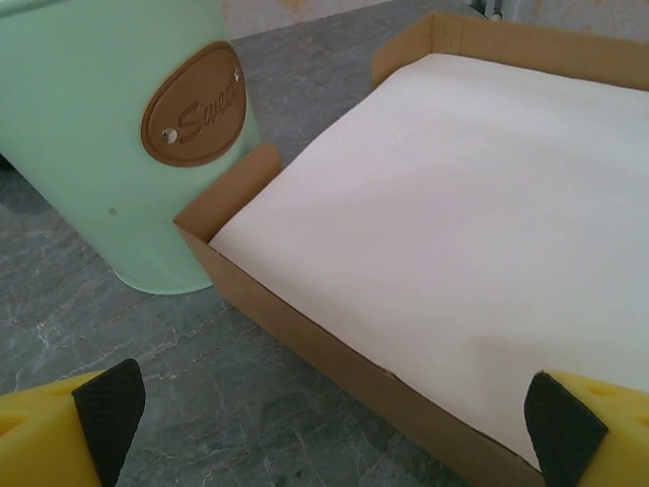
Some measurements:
> In three-dimensional space, how far apart are the point at <463, 168> and the mint-green cup @ <123, 133>? Reply in plain English.
Roughly 13.4 cm.
> Is the mint-green cup @ <123, 133> or the point at <247, 345> the nearer one? Reply in plain English.
The nearer one is the mint-green cup @ <123, 133>.
> Who is nearer to the camera, the point at <410, 427> or the point at <479, 40>? Reply in plain English.
The point at <410, 427>.
> How far into the scene is the point at <151, 446>, counting from the camera? Reply in plain English.
It's about 15.8 cm away.
